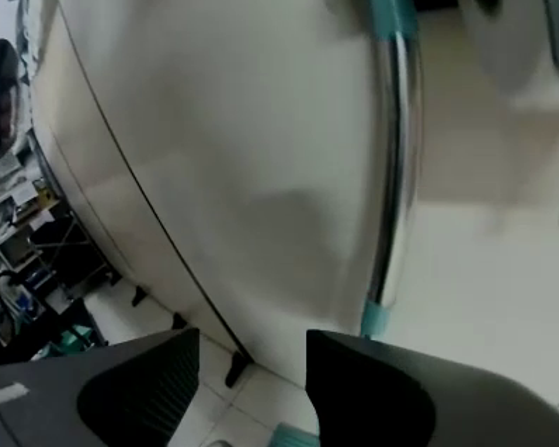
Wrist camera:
Relative to the camera, pixel (281, 398) sits at a depth of 62.4 cm.
A straight line from pixel (347, 66) to pixel (340, 221) would be 13.2 cm long.
Of pixel (277, 55) and pixel (270, 423), the camera is farther from pixel (270, 423).
Looking at pixel (347, 66) and pixel (204, 90), what sits nearer the lens is pixel (347, 66).
The camera depth at pixel (340, 221) is 20.6 cm.
The depth of pixel (134, 72) is 21.5 cm.
The real-world distance between pixel (281, 398) and pixel (204, 90) is approximately 88.1 cm.
